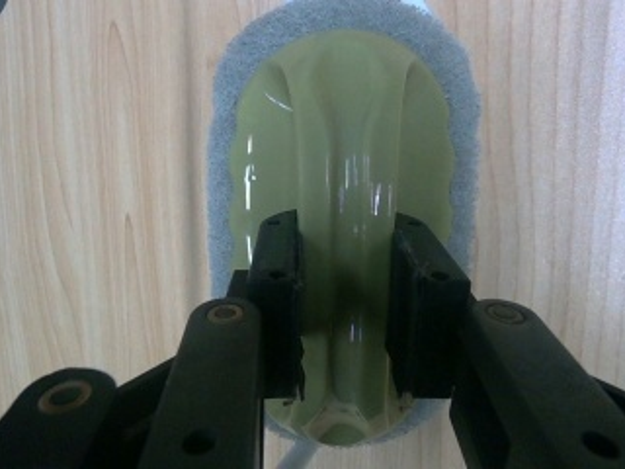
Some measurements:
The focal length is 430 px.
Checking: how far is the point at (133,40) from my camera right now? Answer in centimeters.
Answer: ~20.6 centimeters.
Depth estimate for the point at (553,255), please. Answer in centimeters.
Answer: ~14.6 centimeters.
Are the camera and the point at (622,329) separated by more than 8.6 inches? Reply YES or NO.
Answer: NO.
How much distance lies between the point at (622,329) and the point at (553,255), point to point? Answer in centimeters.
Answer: ~3.2 centimeters.
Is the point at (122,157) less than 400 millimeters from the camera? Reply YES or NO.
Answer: YES.
